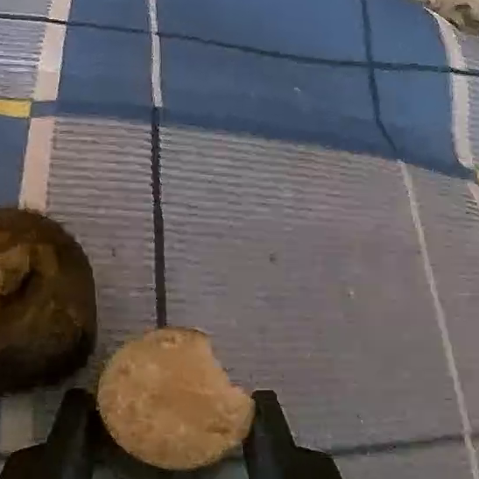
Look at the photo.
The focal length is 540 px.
<question>Would a block dropped immediately to the image-right of the round tan fruit located at (172, 397) crowd the space between the round tan fruit located at (172, 397) and the plug located at (460, 5)?
A) no
B) yes</question>
<answer>B</answer>
<question>To set a cup at the far left of the pair in the image, next to which object should it go, the plug located at (460, 5) or the round tan fruit located at (172, 397)?
A) the plug
B) the round tan fruit</question>
<answer>B</answer>
